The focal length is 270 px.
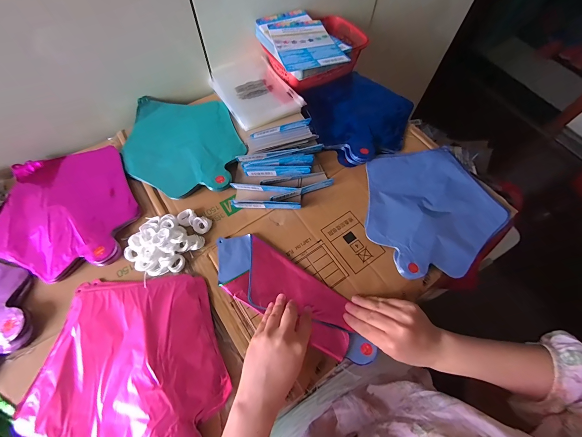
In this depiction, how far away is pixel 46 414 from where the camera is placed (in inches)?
12.67

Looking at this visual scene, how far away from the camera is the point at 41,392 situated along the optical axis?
1.089 feet

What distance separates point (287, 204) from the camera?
1.435ft

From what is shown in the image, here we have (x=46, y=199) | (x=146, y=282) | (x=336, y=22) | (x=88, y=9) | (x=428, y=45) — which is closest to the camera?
(x=146, y=282)

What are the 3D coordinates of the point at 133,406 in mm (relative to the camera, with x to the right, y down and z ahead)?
(-190, 226, 319)

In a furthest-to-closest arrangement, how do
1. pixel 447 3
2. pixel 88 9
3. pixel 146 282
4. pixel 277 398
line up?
pixel 447 3, pixel 88 9, pixel 146 282, pixel 277 398

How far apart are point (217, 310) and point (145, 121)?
40.4cm

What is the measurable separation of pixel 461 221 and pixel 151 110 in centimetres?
62.6

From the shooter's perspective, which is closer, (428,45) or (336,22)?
(336,22)

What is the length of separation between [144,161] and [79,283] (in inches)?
8.92

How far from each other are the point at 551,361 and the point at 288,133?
49.4 cm

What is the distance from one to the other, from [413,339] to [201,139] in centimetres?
47.8

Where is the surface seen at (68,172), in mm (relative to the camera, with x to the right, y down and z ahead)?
(-401, -83, 479)

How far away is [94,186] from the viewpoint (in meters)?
0.464

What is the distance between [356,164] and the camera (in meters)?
0.502

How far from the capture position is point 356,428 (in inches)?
15.72

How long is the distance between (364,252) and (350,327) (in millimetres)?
121

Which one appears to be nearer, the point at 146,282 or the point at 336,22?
the point at 146,282

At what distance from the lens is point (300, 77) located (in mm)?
490

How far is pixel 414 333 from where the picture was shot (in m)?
0.329

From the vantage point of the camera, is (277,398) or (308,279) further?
(308,279)

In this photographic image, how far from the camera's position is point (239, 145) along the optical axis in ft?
1.642

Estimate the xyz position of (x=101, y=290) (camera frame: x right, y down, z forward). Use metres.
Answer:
(-0.273, 0.103, 0.383)
